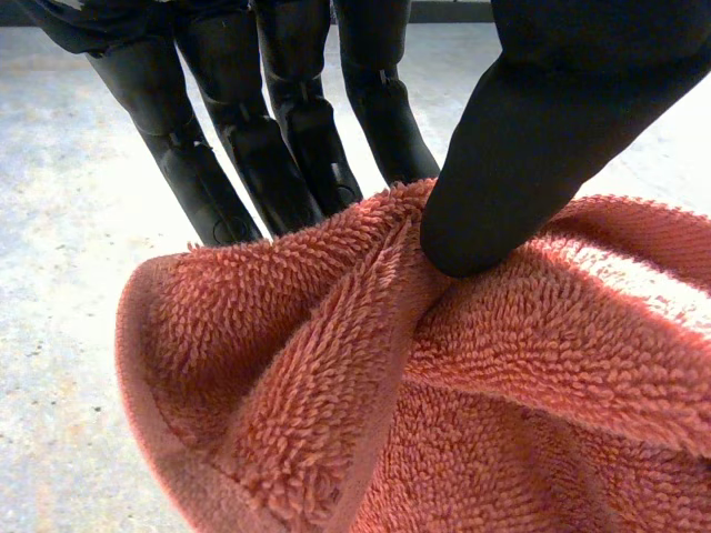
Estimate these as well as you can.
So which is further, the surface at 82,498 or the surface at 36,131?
Farther: the surface at 36,131
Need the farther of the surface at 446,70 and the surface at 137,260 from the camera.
I think the surface at 446,70.
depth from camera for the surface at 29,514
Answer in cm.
The surface at 29,514 sits about 56.5 cm away.
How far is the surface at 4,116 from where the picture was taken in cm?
It's roughly 93.1 cm from the lens.
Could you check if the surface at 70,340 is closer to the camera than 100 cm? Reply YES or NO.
YES
